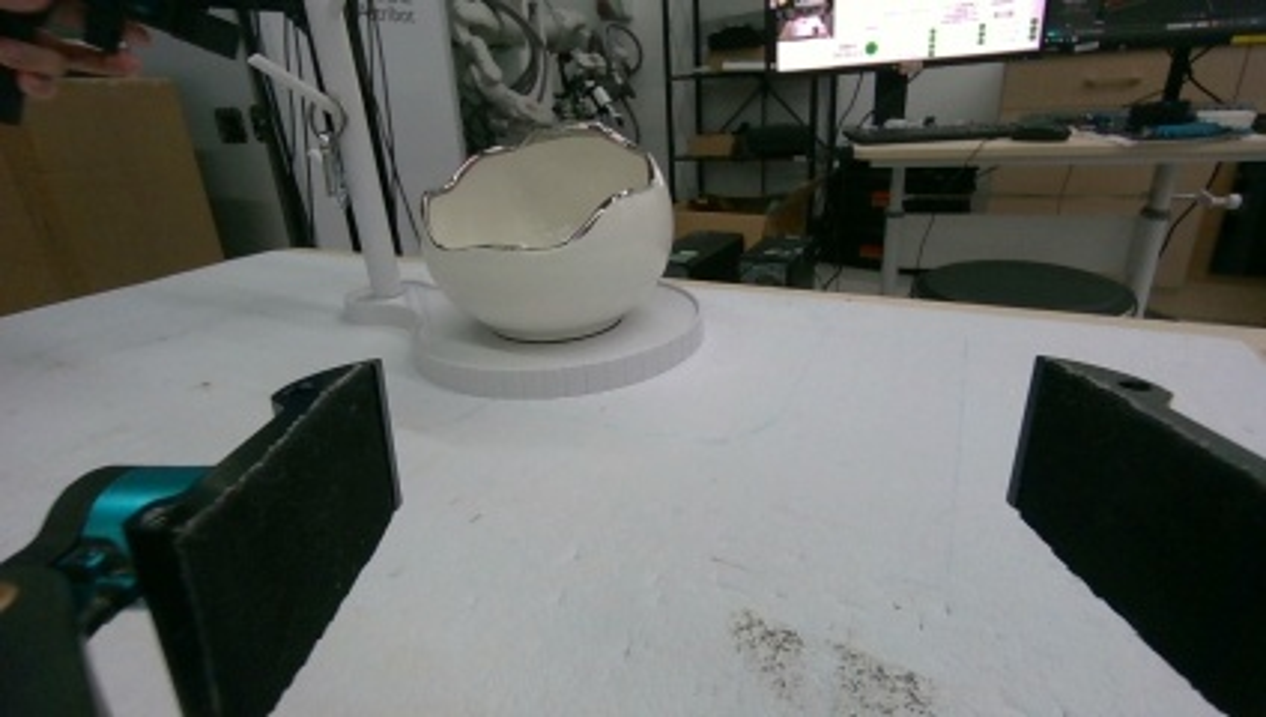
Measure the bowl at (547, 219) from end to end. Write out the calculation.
True size ≈ 12.4 cm
Endpoints: (436, 281), (668, 194)
Apparent size = sqrt((668 - 436)^2 + (281 - 194)^2) = 248 px
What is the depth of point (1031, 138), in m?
1.279
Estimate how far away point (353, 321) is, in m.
0.436
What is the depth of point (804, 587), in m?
0.186
